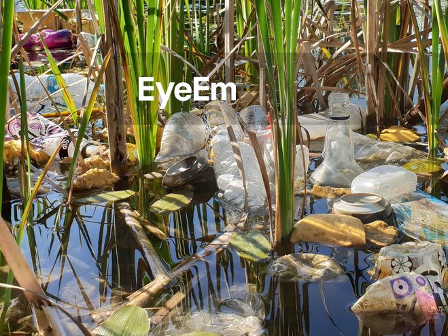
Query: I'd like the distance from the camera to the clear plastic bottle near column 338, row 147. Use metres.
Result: 1.58 m
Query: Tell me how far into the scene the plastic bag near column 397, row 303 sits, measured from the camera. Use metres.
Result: 1.09 m
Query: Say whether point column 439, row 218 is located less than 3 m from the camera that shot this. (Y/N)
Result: Y
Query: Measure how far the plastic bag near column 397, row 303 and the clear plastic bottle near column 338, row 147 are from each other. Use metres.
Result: 0.52 m
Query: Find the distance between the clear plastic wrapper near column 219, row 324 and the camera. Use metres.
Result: 1.08 m
